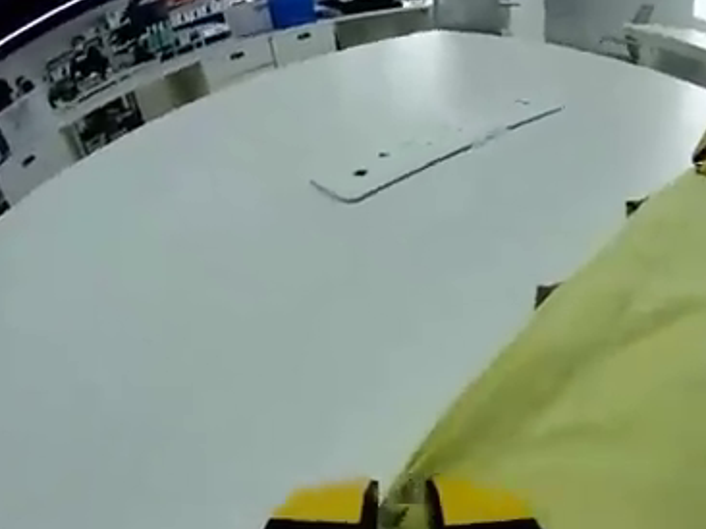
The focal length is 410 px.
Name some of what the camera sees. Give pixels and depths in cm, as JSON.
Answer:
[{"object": "yellow garment", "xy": [689, 416], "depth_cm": 11.1}, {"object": "white round table", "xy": [108, 336], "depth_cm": 21.9}]

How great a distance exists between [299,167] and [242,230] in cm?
9.5

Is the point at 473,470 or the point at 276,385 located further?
the point at 276,385

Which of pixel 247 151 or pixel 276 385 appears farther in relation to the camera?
pixel 247 151

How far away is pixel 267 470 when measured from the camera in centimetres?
14.0

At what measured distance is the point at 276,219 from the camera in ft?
0.924

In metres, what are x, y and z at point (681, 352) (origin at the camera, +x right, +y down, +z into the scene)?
(0.145, 0.035, 0.134)

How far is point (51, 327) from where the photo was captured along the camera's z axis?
24.1 cm

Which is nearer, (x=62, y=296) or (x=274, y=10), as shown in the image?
(x=62, y=296)

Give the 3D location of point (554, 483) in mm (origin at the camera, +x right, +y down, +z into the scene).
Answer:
(66, 72, 109)

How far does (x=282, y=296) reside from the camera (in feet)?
0.709

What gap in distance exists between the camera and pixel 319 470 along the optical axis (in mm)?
136

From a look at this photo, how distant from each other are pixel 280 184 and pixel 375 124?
132mm

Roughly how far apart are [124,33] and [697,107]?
614.0 cm

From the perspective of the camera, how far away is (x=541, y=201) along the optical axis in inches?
9.73

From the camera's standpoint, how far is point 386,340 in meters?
0.180

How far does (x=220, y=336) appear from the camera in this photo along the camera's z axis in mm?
201

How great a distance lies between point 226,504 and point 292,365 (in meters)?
0.069
